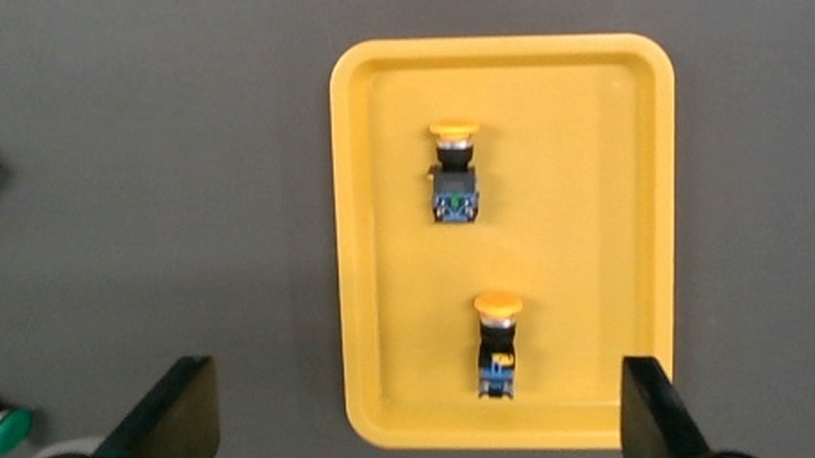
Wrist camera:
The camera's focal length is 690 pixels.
Prompt: will need to grip the yellow tray, how wide is it
Roughly is fine. Don't use digits.
Response: Twenty-six centimetres.

